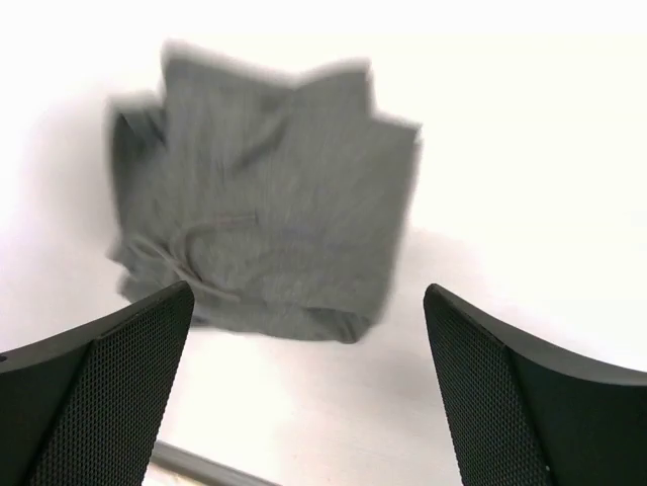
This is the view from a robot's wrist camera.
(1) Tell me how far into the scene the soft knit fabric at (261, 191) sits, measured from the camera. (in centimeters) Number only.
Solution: 32.7
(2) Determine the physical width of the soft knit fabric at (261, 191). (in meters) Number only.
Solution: 0.253
